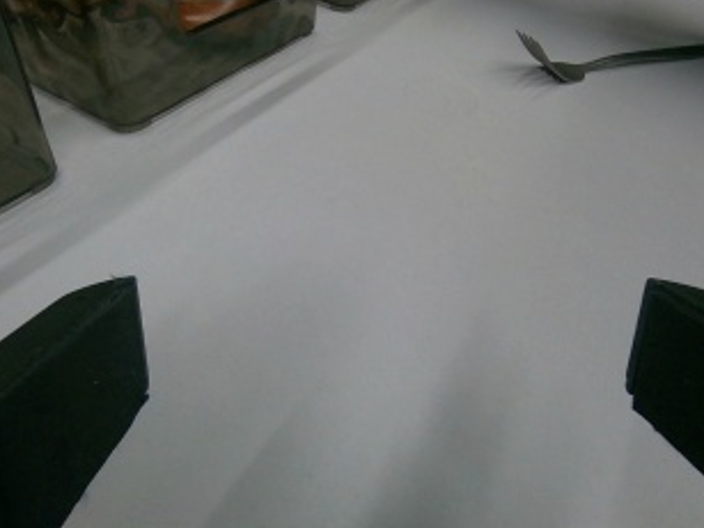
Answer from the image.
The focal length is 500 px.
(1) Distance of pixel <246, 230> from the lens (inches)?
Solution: 7.3 in
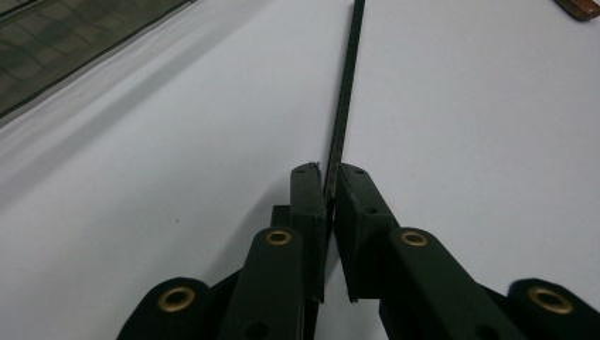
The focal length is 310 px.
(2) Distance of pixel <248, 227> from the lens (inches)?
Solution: 4.3 in
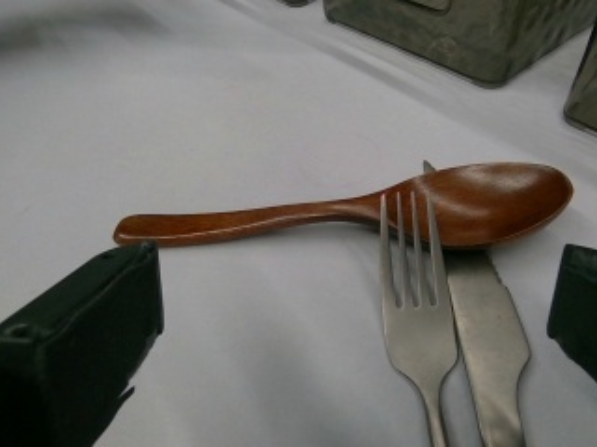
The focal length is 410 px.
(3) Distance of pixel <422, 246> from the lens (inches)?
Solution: 6.0 in
